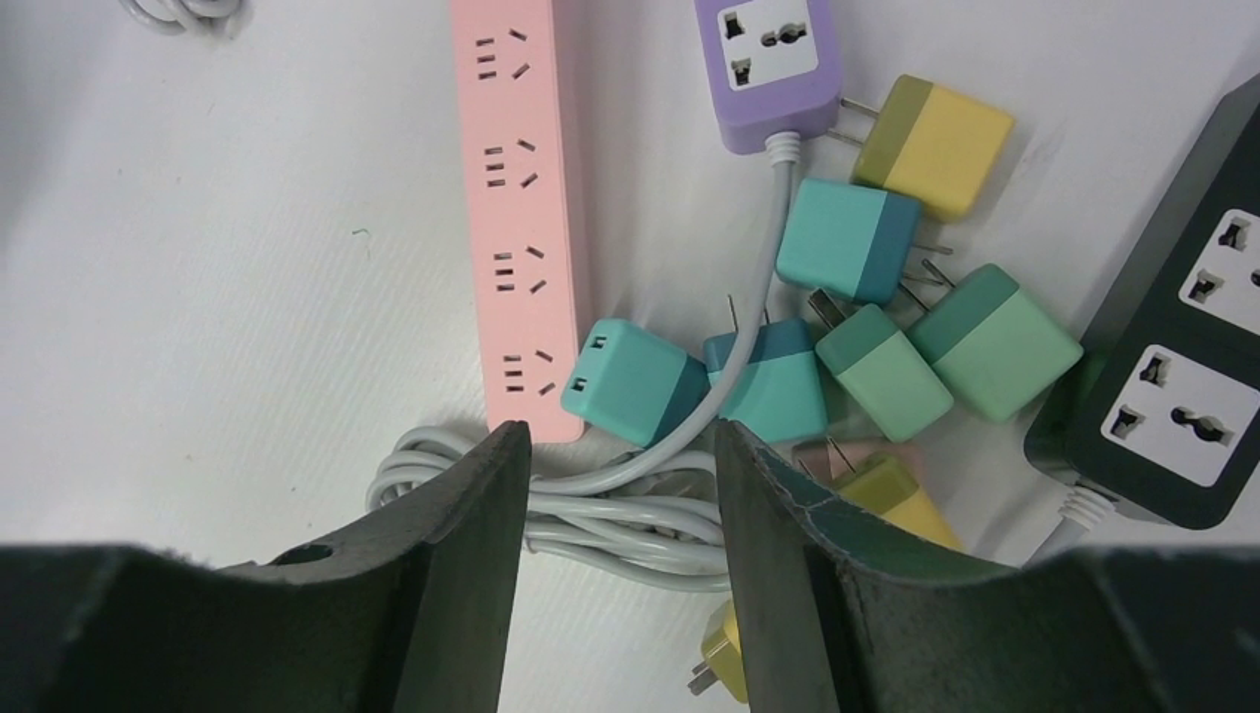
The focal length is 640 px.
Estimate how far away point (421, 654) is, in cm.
7.1
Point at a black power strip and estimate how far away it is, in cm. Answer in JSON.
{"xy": [1143, 431], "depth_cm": 19.9}
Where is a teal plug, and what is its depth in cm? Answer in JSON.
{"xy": [636, 389], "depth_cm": 24.3}
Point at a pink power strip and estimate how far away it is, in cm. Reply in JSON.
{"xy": [526, 230], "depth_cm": 25.7}
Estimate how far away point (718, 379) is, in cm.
23.9
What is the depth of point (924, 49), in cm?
25.9
